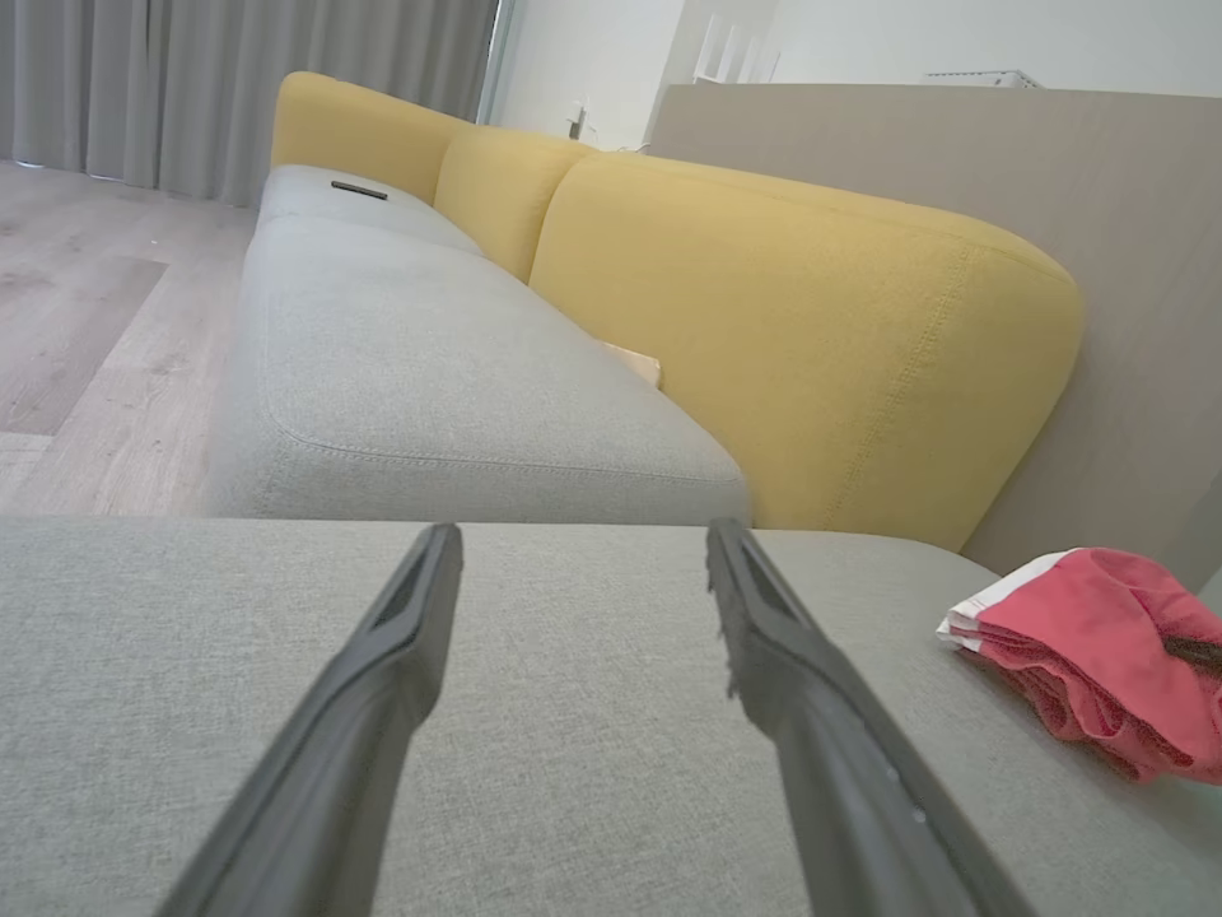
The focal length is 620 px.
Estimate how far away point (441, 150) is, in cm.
247.3
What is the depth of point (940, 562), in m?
0.58
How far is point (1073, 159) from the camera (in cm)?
78.2
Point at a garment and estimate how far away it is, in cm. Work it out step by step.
Position in the image: (1090, 637)
Opposite edges: (1082, 743), (1194, 596)
Span in the image = sqrt((1194 - 1082)**2 + (743 - 596)**2) = 185 px
True span ~ 9.8 cm
Depth = focal length * true span / span in the image = 620 * 9.8 / 185 = 32.8 cm
